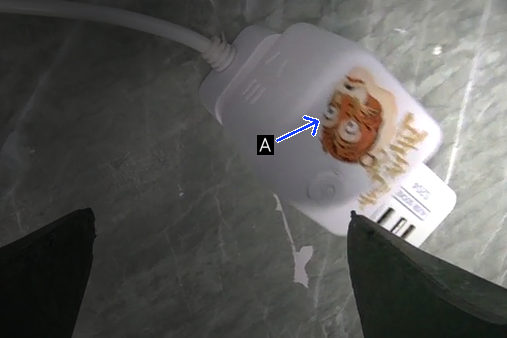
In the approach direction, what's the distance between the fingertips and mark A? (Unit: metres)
about 0.02 meters
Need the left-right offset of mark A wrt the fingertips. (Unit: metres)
right by 0.03 meters
